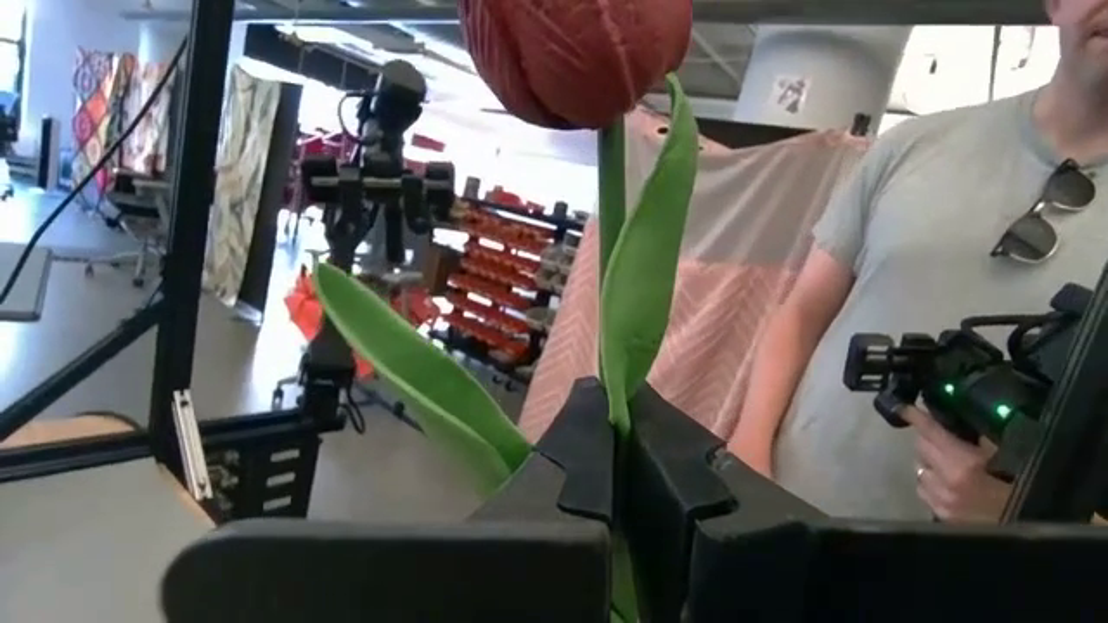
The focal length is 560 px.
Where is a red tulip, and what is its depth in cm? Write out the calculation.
Location: (572, 54)
Endpoints: (476, 64), (677, 64)
Span in the image = 677 - 476 = 201 px
Physical span: about 3.5 cm
Distance from the camera = focal length * physical span / span in the image = 560 * 3.5 / 201 = 9.8 cm
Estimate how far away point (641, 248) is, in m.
0.10
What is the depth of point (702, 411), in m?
1.98
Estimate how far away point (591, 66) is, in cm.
9.2
